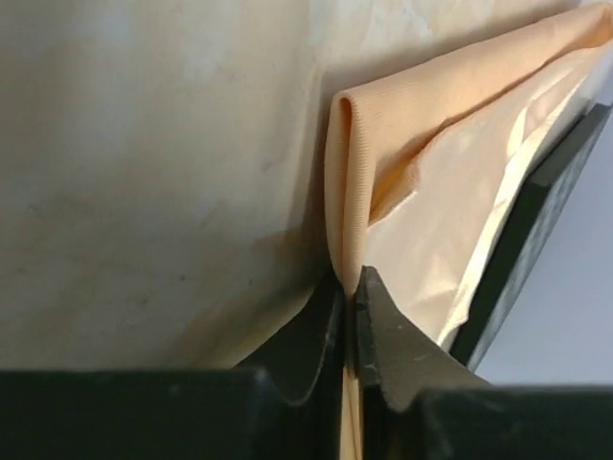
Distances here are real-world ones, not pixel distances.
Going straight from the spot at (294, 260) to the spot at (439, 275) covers 10.9 centimetres.
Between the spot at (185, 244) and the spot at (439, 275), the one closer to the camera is the spot at (185, 244).
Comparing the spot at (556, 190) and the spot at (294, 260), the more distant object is the spot at (556, 190).
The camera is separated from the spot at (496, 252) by 43.1 centimetres.
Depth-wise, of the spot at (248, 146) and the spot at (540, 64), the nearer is the spot at (248, 146).
